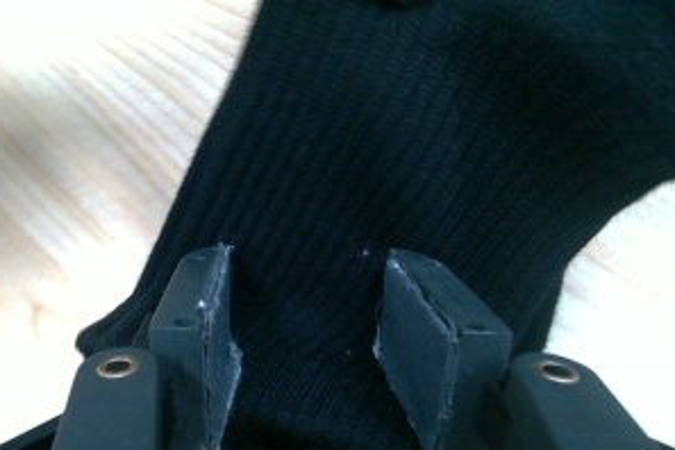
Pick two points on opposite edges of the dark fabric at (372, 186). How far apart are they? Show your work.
Real size ≈ 8.4 cm
Edge pixels: (233, 80), (549, 322)
Size in the image = √((549 − 233)² + (322 − 80)²) = 398 px
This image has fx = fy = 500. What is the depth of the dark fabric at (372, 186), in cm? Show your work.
Distance = focal length × real size / size in the image = 500 × 8.4 / 398 = 10.6 cm
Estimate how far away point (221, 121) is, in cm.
10.2
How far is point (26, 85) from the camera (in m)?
0.179
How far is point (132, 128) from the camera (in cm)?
16.3
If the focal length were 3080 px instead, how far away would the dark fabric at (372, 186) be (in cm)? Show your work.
Distance = focal length × real size / size in the image = 3080 × 8.4 / 398 = 65.0 cm
